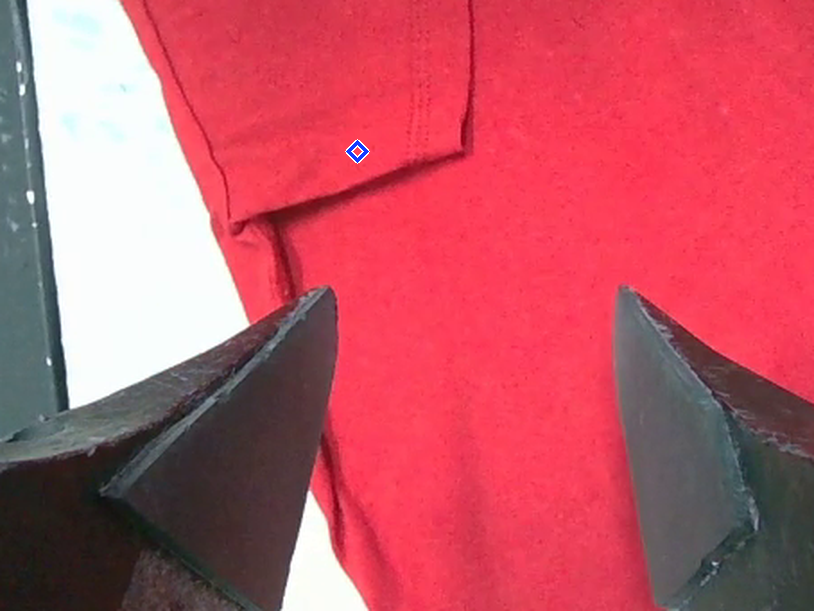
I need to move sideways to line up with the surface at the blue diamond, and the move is five centimetres to the left.
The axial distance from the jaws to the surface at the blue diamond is twelve centimetres.
